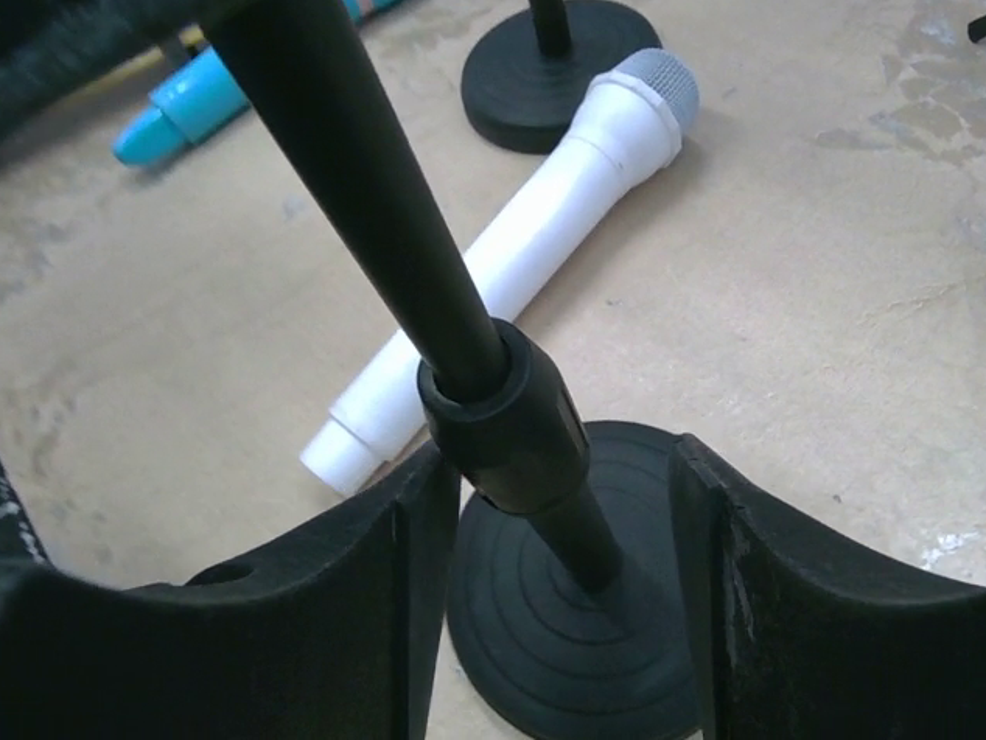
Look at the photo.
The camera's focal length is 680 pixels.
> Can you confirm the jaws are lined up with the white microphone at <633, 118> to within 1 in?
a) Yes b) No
b)
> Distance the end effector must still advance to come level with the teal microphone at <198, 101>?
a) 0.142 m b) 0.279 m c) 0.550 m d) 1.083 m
b)
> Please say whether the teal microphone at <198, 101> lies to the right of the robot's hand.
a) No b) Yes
a)
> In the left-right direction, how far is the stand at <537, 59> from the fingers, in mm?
16 mm to the left
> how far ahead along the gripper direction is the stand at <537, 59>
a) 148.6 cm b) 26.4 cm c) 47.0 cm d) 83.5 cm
b)
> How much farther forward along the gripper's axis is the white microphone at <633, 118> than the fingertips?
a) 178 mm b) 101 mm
a)
